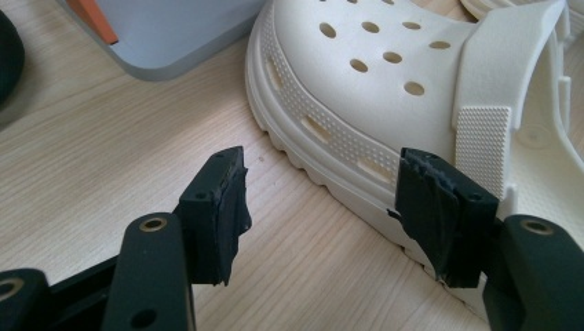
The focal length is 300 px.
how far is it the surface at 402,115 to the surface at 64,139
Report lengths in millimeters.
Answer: 174 mm
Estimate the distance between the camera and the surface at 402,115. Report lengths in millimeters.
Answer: 133 mm
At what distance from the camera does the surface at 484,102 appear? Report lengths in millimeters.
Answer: 111 mm
